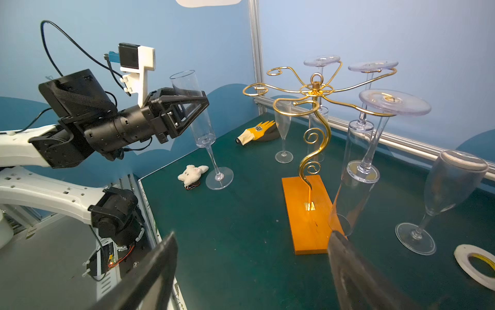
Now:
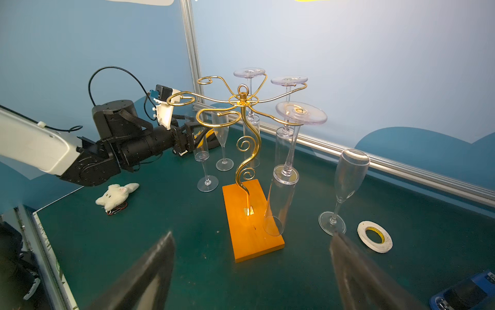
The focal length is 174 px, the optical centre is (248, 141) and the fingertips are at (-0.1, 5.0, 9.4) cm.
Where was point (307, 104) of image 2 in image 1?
[400, 92]
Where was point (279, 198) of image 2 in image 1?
[350, 197]
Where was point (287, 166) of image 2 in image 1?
[364, 163]
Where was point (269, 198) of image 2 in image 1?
[337, 196]
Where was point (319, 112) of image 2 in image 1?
[419, 101]
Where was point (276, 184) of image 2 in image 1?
[347, 182]
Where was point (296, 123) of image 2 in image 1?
[385, 114]
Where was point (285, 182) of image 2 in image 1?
[361, 179]
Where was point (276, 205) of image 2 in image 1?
[345, 205]
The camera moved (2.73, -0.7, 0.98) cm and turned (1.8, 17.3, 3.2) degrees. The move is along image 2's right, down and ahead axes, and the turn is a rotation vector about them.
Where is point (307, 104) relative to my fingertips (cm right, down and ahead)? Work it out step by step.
Same point in image 1: (400, 92)
Lens distortion: small, but non-square pixels can throw off triangulation
Depth by eye ≈ 26.2 cm
Right of the camera ≈ 8.8 cm
Down from the camera ≈ -5.2 cm
From the fingertips = (right, down, depth) - fingertips = (8.8, -5.2, 26.2) - (-0.1, 5.0, 9.4) = (8.9, -10.2, 16.8) cm
Between the fingers? no
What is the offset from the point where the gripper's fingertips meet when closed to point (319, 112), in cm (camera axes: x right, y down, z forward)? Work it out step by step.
Same point in image 1: (419, 101)
Lens distortion: small
With the camera's turn undone = (419, 101) rotated by (-1.8, -17.3, -3.2) degrees = (335, 108)
Disparity in x = 335 - 319 = 16 px
Pixels from centre = 335 - 248 = 87 px
Depth = (focal length * move right - pixels from centre * move ahead) / disparity = (174 * 2.73 - 87 * 0.98) / 16 = (475.02 - 85.26) / 16 = 389.76 / 16 = 24.4 cm
Right of the camera ≈ 9.9 cm
Down from the camera ≈ -3.9 cm
From the fingertips = (right, down, depth) - fingertips = (9.9, -3.9, 24.4) - (-0.1, 5.0, 9.4) = (10.0, -8.9, 15.0) cm
Between the fingers? no
